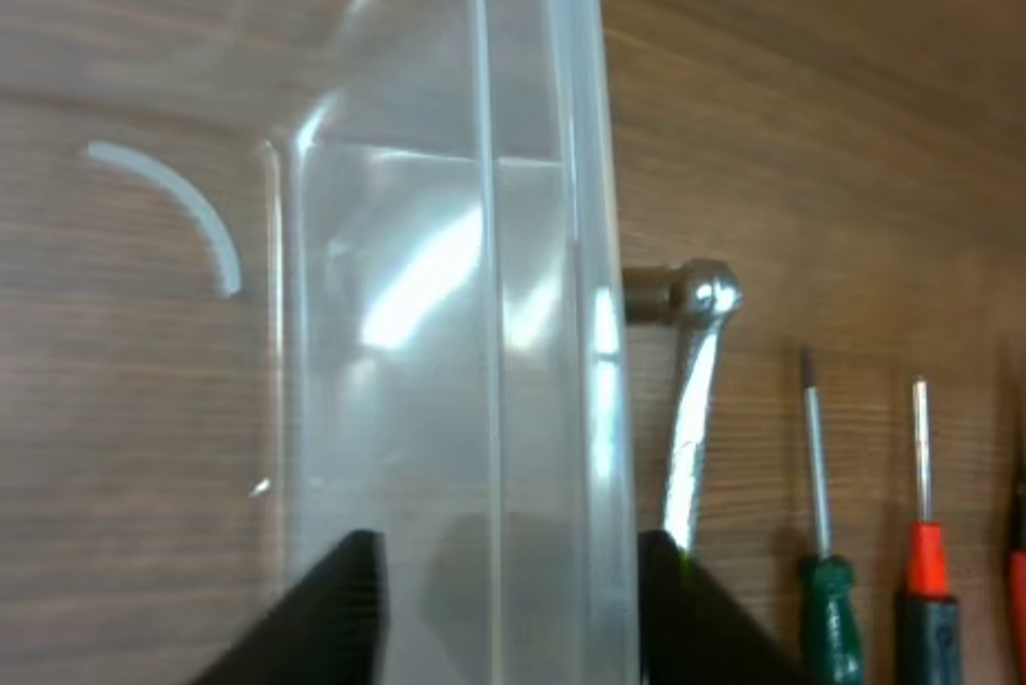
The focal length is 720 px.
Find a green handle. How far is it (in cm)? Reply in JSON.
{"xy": [827, 575], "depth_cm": 21.6}
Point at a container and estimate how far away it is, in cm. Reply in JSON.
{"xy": [216, 289], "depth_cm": 15.1}
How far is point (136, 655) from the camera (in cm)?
13.8
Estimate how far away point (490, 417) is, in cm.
17.6
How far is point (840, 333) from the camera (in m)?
0.25
